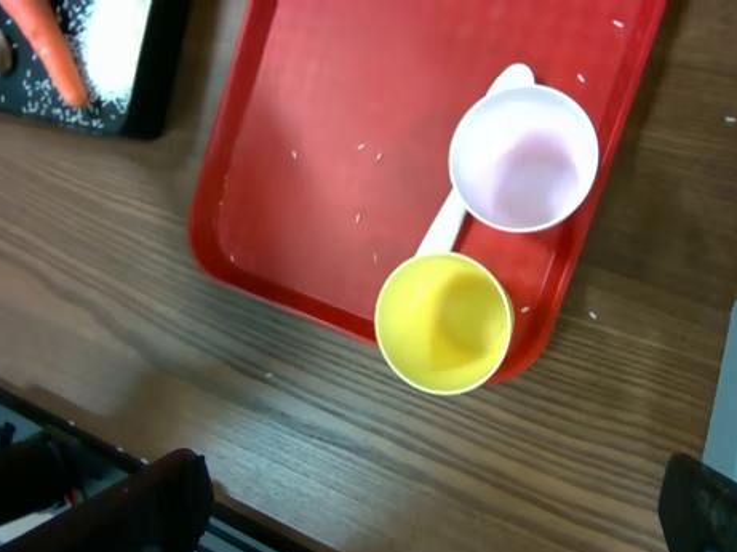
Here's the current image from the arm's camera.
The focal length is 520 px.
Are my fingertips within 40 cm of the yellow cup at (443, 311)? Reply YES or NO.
YES

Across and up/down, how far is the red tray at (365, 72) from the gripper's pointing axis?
5.0 cm left and 5.6 cm up

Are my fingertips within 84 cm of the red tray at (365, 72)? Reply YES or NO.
YES

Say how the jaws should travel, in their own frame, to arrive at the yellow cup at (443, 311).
0.8 cm right, 9.2 cm down and 24.6 cm forward

